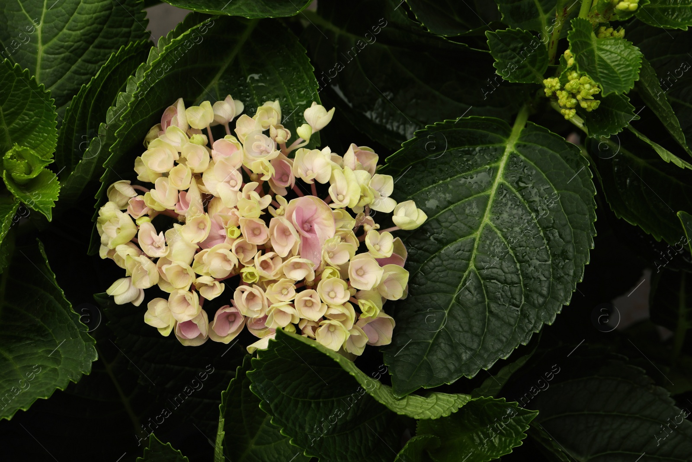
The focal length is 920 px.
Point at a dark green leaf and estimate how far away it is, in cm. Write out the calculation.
Pixel: (485, 243)
Edge pixels: (435, 385), (524, 119)
Apparent size = sqrt((524 - 435)^2 + (385 - 119)^2) = 280 px
True size ≈ 12.7 cm
Distance from the camera = focal length * true size / apparent size = 920 * 12.7 / 280 = 41.7 cm
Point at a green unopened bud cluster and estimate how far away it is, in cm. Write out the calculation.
Pixel: (573, 91)
Edge pixels: (553, 77), (595, 108)
Apparent size = sqrt((595 - 553)^2 + (108 - 77)^2) = 52 px
True size ≈ 2.4 cm
Distance from the camera = focal length * true size / apparent size = 920 * 2.4 / 52 = 42.5 cm
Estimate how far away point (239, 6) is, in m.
0.422
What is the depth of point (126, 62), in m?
0.434
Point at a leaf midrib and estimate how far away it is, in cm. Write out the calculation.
Pixel: (484, 222)
Edge pixels: (409, 378), (523, 110)
Apparent size = sqrt((523 - 409)^2 + (378 - 110)^2) = 291 px
True size ≈ 14.0 cm
Distance from the camera = focal length * true size / apparent size = 920 * 14.0 / 291 = 44.3 cm
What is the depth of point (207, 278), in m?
0.379
